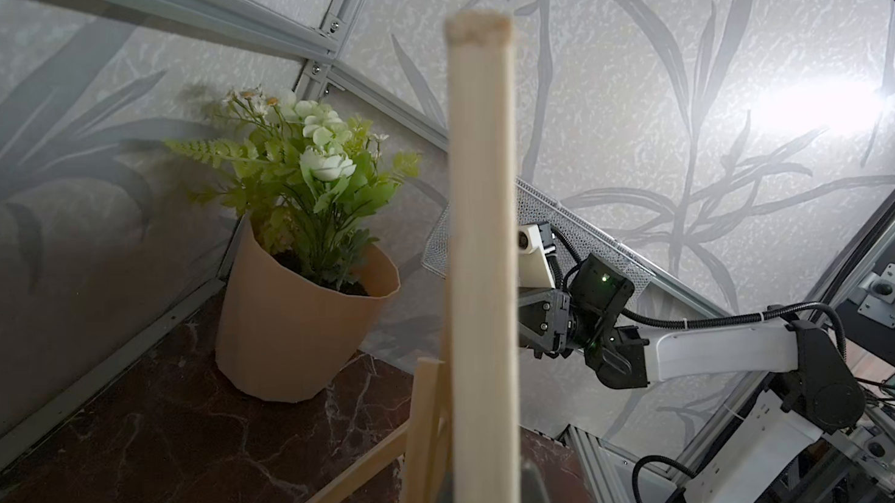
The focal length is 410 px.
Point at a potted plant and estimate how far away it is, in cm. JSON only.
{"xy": [306, 180], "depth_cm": 40.6}
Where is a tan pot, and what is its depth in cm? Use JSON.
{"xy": [294, 327], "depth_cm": 46.8}
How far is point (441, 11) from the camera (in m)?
0.636
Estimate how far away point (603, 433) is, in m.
0.925
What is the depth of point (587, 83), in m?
0.691
